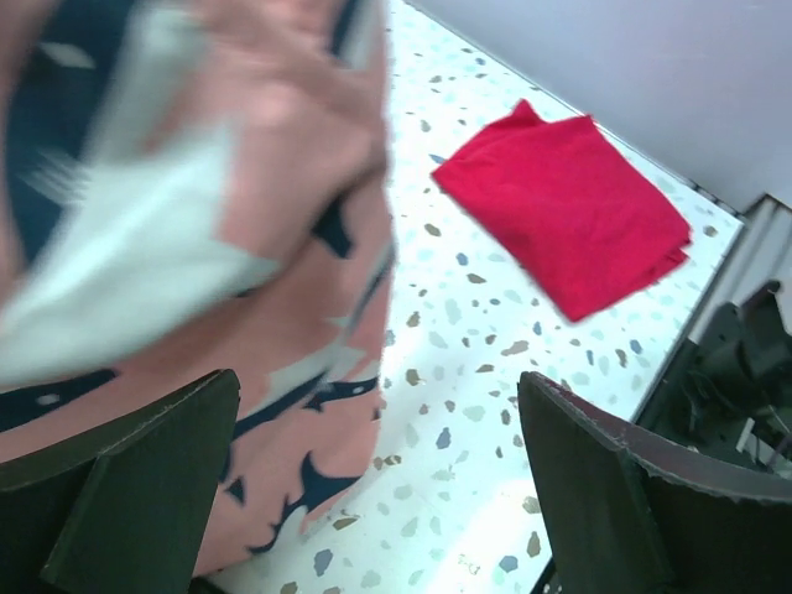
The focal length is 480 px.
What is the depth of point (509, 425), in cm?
43.1
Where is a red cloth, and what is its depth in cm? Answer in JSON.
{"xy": [553, 192], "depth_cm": 54.2}
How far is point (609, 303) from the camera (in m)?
0.50
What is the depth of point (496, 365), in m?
0.46
